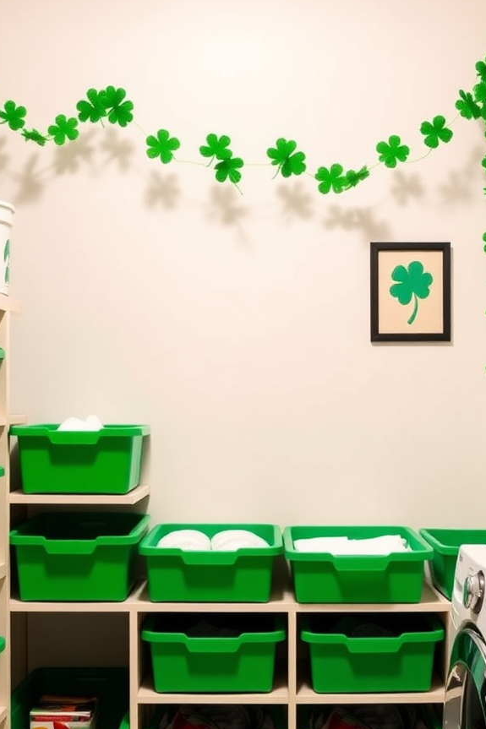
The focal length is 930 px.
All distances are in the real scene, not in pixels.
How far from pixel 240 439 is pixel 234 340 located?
30 cm

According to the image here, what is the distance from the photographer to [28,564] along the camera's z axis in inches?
94.7

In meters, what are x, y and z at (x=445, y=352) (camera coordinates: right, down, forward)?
(0.62, -0.04, 2.82)

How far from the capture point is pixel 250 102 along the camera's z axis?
9.48 feet

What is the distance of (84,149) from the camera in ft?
9.49

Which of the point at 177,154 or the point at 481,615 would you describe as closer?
the point at 481,615

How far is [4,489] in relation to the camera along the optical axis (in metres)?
2.28

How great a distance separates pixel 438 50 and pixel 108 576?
184cm

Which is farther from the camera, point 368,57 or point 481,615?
point 368,57

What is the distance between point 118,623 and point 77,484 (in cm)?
61

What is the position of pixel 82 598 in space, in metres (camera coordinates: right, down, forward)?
(-0.42, 0.62, 2.41)

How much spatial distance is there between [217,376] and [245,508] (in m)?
0.41

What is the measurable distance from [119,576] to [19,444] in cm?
44

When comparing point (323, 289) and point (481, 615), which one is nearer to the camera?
point (481, 615)

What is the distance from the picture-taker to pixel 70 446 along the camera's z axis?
95.9 inches

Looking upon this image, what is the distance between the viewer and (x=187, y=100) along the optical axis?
9.50 feet

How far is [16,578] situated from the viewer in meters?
2.52

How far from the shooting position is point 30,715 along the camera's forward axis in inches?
93.9

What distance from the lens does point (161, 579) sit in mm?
2357

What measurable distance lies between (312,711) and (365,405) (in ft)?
3.03

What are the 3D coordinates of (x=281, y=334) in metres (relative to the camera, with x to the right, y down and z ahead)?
(0.12, -0.09, 2.84)
